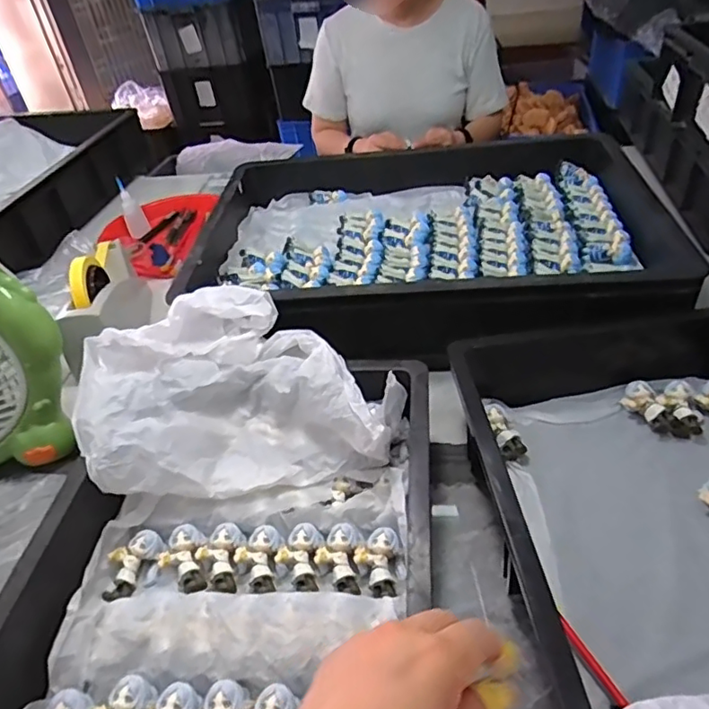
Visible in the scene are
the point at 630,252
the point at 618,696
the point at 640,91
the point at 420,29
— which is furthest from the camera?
the point at 420,29

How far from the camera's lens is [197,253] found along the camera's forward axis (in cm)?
71.5

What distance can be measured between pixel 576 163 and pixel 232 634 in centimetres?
73.7

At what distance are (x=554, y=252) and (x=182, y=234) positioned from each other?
0.62 m

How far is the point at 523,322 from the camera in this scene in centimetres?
62.7

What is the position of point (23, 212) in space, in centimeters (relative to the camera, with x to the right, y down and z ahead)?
(-53.5, -23.0, 92.5)

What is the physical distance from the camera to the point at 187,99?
86.92 inches

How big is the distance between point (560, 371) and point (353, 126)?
0.82m

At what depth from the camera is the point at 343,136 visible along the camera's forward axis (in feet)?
4.06

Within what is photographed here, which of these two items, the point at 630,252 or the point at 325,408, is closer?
the point at 325,408

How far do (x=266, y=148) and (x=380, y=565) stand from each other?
141.3 cm

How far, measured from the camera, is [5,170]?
3.840 feet

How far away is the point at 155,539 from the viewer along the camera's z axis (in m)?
0.50

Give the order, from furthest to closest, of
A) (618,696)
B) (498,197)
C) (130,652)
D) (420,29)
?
(420,29) > (498,197) > (130,652) > (618,696)

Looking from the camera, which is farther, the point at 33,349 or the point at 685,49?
the point at 685,49

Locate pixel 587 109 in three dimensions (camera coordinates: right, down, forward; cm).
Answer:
(68.3, -71.9, 166.9)

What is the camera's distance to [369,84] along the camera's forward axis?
115.9 cm

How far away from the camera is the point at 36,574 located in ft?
1.42

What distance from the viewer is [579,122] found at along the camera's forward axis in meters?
1.69

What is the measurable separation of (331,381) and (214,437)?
0.13m

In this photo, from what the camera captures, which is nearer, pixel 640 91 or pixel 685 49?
pixel 685 49

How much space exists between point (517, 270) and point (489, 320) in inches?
3.10

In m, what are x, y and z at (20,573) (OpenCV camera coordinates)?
(-0.244, 0.160, 0.415)
